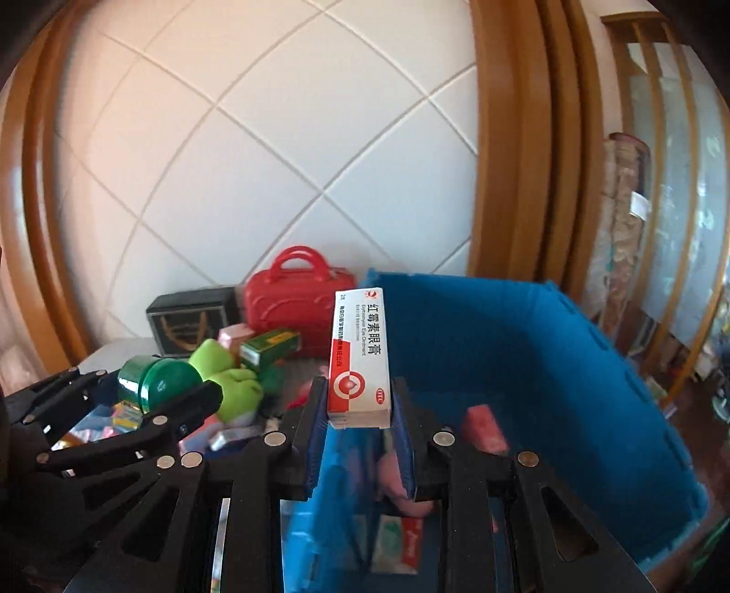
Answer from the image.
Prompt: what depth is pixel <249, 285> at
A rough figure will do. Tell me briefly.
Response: The camera is 67 cm from pixel <249, 285>.

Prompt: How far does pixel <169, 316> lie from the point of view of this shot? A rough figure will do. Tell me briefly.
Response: About 66 cm from the camera.

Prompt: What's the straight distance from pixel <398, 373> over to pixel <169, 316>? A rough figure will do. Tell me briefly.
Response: I get 64 cm.

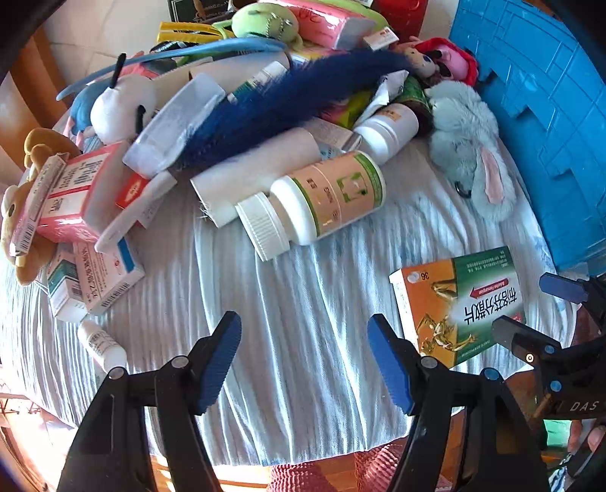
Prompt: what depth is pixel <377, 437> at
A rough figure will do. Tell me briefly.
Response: The camera is 13 cm from pixel <377, 437>.

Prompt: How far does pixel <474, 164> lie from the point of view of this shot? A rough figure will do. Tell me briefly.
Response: About 18 cm from the camera.

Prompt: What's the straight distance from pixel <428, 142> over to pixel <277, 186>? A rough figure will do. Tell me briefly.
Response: I get 21 cm.

